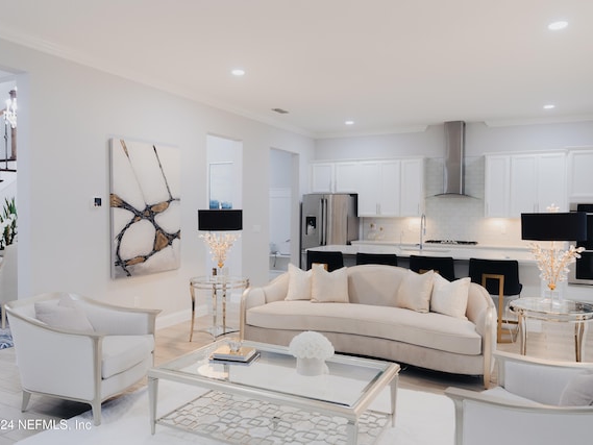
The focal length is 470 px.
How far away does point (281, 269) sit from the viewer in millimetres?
9888

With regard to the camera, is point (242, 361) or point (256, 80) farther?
point (256, 80)

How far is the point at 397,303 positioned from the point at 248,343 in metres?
1.74

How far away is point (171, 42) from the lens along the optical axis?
4.16 meters

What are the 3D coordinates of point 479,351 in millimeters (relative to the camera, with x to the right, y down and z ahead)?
(1453, 1024, 3650)

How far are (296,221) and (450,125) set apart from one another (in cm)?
322

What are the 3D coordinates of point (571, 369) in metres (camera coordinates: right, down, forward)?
(1.45, 0.77, 2.41)

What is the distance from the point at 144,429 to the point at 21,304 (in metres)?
1.29

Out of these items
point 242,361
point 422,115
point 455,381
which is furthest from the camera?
point 422,115

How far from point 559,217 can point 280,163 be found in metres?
6.70

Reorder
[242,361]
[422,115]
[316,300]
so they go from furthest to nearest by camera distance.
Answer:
[422,115] > [316,300] > [242,361]

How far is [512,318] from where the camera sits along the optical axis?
555 centimetres

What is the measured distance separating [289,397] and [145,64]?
12.4 ft

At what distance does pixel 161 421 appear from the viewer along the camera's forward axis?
303 centimetres

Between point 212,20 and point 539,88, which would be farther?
point 539,88

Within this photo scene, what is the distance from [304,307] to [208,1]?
282 cm

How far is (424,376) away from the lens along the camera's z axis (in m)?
4.05

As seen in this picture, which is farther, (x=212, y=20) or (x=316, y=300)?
(x=316, y=300)

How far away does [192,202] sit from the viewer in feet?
19.6

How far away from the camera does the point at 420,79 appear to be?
207 inches

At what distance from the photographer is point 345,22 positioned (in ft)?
12.0

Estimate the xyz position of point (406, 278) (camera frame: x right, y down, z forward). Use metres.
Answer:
(1.09, 0.56, 4.56)

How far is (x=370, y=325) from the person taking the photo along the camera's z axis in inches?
164
